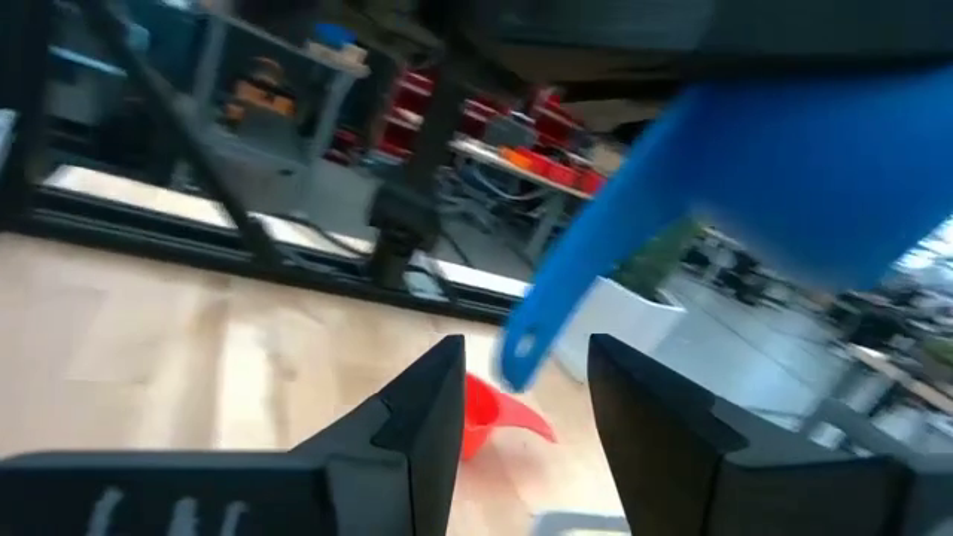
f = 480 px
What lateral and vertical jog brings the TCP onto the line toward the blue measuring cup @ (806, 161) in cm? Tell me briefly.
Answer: It needs 4.6 centimetres to the right and 4.4 centimetres up.
